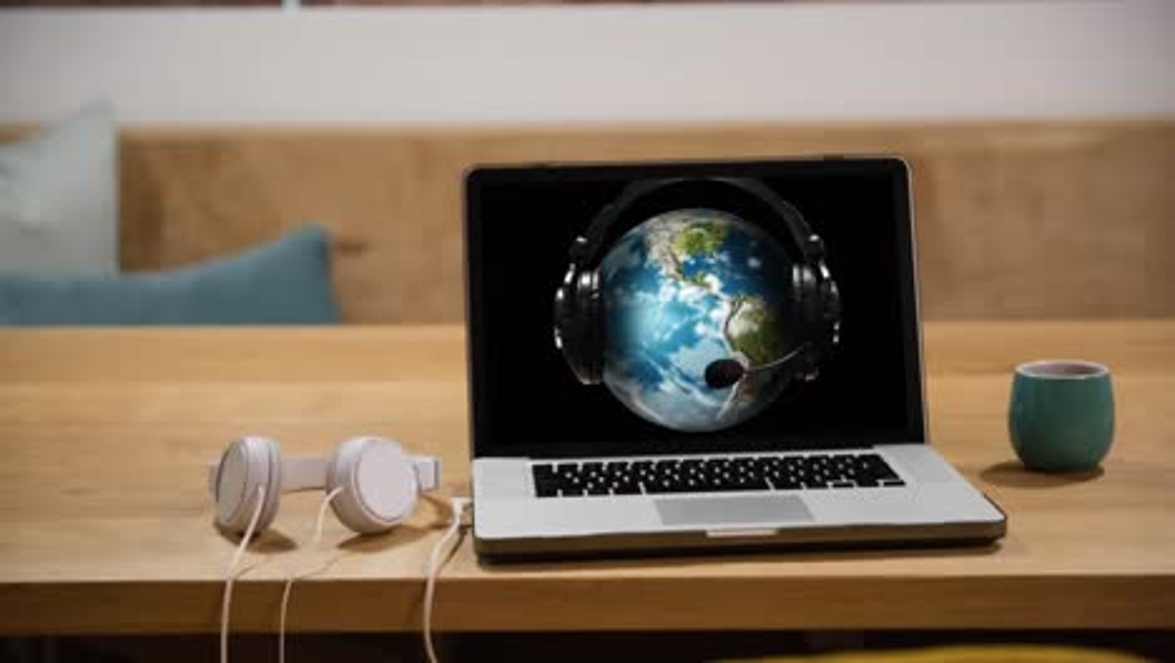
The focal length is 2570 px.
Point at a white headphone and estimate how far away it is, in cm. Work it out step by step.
Pixel: (342, 473)
Edge pixels: (209, 483), (438, 480)
Apparent size = sqrt((438 - 209)^2 + (483 - 480)^2) = 229 px
True size ≈ 16.0 cm
Depth = focal length * true size / apparent size = 2570 * 16.0 / 229 = 179.6 cm
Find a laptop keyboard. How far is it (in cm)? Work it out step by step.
Pixel: (711, 475)
Edge pixels: (536, 480), (892, 470)
Apparent size = sqrt((892 - 536)^2 + (480 - 470)^2) = 356 px
True size ≈ 26.0 cm
Depth = focal length * true size / apparent size = 2570 * 26.0 / 356 = 187.7 cm
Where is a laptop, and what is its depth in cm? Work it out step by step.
Pixel: (701, 362)
Edge pixels: (470, 317), (1003, 513)
Apparent size = sqrt((1003 - 470)^2 + (513 - 317)^2) = 568 px
True size ≈ 42.9 cm
Depth = focal length * true size / apparent size = 2570 * 42.9 / 568 = 194.1 cm
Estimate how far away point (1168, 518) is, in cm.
181.2
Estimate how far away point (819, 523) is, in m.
1.75
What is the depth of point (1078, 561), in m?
1.73
